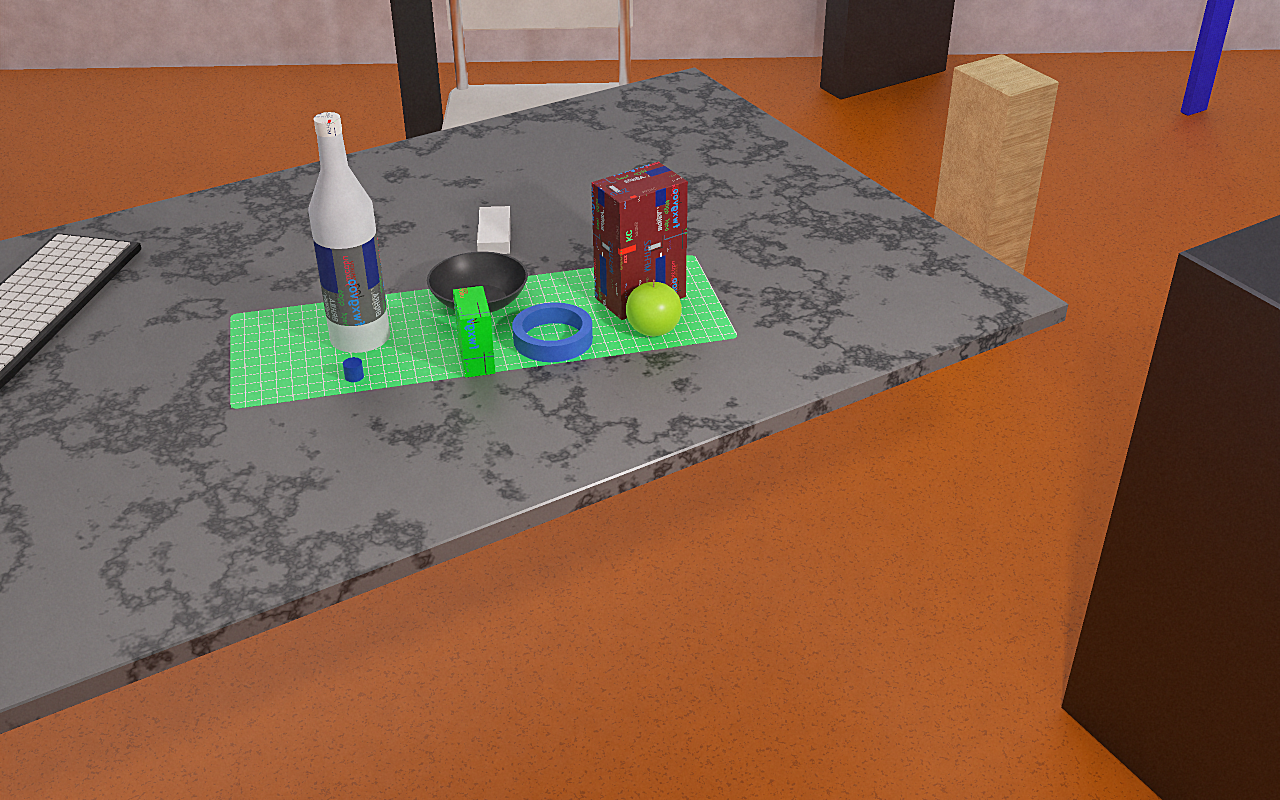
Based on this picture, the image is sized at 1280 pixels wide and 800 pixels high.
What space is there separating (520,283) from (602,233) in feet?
0.465

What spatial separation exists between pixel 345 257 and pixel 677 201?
0.416 metres

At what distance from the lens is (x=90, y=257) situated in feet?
6.232

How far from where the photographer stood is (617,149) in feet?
7.193

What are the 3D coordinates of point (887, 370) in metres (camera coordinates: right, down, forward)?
(0.304, -0.036, 1.701)

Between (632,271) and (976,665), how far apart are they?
1065 millimetres

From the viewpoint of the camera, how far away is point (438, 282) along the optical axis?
1830 mm

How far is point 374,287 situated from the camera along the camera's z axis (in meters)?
1.702

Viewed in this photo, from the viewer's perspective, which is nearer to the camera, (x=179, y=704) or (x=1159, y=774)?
(x=1159, y=774)

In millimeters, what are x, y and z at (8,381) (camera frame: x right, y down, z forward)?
(-772, -23, 1694)

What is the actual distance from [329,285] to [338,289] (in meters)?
0.013

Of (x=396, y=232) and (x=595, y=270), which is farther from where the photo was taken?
(x=396, y=232)

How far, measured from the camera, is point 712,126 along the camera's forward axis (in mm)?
2257

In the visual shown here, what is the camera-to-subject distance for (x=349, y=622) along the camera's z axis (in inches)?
97.83

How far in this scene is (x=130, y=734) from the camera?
228.2 cm

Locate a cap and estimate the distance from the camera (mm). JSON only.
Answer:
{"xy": [353, 369], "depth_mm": 1676}

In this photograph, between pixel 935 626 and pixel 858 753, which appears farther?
pixel 935 626

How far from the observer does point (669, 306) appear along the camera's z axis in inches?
67.97
